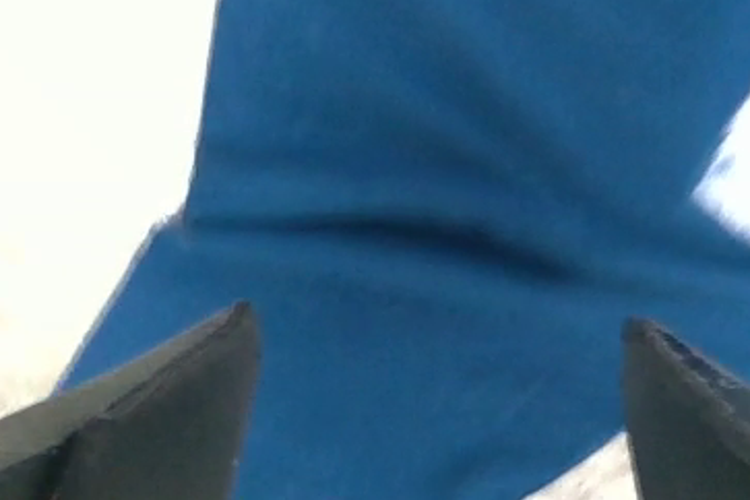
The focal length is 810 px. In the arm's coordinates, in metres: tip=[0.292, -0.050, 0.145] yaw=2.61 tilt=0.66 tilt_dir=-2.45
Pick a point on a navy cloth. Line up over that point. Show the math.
Navy cloth: pixel (505, 5)
Spot straight below the gripper: (356, 187)
Gap right in the picture ≈ 0.049 m
Gap up in the picture ≈ 0.060 m
Picture right, in the arm's axes = (cos(yaw), sin(yaw)) = (cos(2.61), sin(2.61)) = (-0.862, 0.507)
Picture up, in the arm's axes = (-sin(yaw), cos(yaw)) = (-0.507, -0.862)
Move = gap right · picture right + gap up · picture up = 0.049 · (-0.862, 0.507) + 0.060 · (-0.507, -0.862) = (-0.073, -0.027) m
New position = tip + move = (0.292, -0.050) + (-0.073, -0.027) = (0.219, -0.077) m
Distance to move = √((-0.073)² + (-0.027)²) = 0.078 m
Already lined up (within 0.02 m)? 0.078 ≥ 0.02, so no
